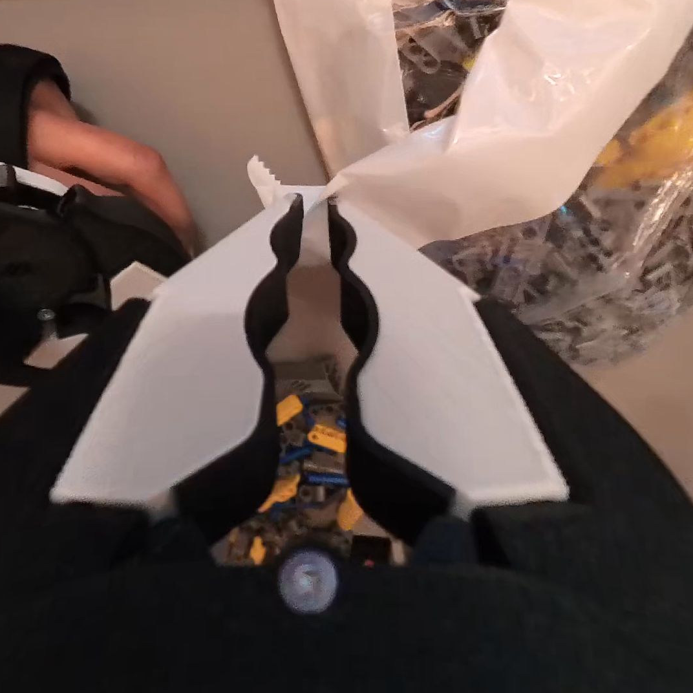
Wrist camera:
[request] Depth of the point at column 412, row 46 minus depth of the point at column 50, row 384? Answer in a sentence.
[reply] The depth offset of the point at column 412, row 46 relative to the point at column 50, row 384 is 10.1 cm.
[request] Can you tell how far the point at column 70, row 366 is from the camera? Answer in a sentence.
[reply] The image puts the point at column 70, row 366 at a depth of 8.2 cm.
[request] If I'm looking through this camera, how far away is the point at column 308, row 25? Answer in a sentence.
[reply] The point at column 308, row 25 lies at roughly 18.7 cm from the camera.
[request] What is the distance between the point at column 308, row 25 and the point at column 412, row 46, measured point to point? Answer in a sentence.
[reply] A string stretched from the point at column 308, row 25 to the point at column 412, row 46 would measure 4.4 cm.
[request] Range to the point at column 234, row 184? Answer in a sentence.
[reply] From the viewpoint of this photo, the point at column 234, row 184 is 24.8 cm away.
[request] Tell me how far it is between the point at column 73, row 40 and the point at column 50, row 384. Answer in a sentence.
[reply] Taking depth into account, the point at column 73, row 40 and the point at column 50, row 384 are 22.5 cm apart.
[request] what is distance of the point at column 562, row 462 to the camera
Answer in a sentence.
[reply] The depth of the point at column 562, row 462 is 7.3 cm.
